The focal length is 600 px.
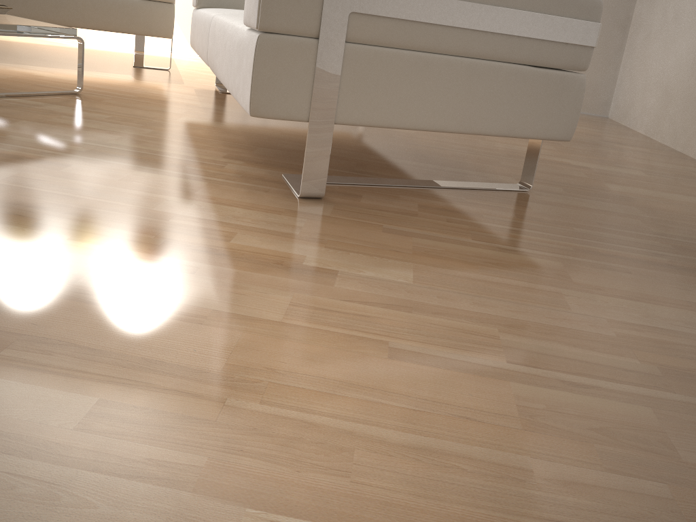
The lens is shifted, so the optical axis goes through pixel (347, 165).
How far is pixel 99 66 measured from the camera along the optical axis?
3137 mm

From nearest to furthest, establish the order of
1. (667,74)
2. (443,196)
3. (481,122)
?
(481,122)
(443,196)
(667,74)

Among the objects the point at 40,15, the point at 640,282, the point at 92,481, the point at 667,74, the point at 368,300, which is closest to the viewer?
the point at 92,481

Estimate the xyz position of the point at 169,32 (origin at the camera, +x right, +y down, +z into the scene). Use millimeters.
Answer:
(-962, -720, 3209)

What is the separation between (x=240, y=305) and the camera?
878 millimetres

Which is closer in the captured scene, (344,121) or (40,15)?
(344,121)

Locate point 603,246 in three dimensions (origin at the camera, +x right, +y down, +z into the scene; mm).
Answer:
(593, 187, 1380)

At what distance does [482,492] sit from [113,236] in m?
0.75

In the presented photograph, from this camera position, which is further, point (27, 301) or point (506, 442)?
point (27, 301)

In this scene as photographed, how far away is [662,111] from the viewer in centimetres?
332

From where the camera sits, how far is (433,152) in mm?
2161

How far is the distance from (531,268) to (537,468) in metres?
0.59

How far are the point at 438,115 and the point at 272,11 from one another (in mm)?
477

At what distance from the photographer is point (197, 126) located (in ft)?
6.68

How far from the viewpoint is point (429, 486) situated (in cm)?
58

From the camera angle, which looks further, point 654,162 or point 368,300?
point 654,162

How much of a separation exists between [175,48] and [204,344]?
13.0 ft

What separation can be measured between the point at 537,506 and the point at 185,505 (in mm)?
332

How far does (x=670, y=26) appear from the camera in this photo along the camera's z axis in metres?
3.39

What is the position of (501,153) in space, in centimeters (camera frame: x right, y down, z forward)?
(60, -5, 232)

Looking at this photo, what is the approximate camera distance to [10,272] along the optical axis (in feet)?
2.88

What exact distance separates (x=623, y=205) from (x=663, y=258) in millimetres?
453

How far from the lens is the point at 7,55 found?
3.09 metres
